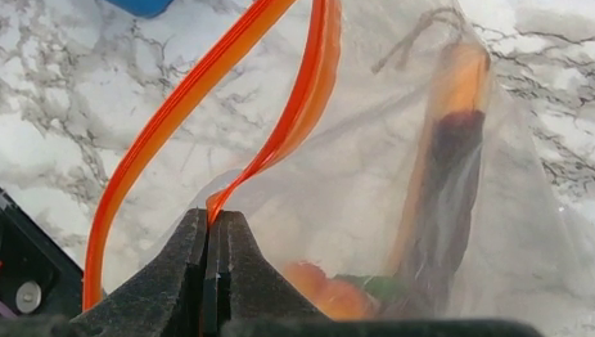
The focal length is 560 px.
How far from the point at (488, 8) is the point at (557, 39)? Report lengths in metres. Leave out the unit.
0.051
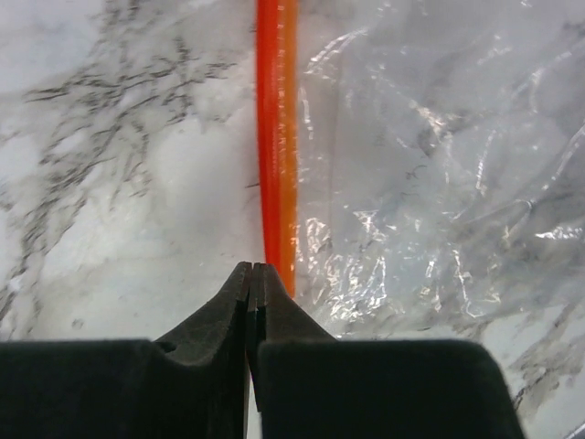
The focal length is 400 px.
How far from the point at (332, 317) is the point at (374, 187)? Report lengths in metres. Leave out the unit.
0.075
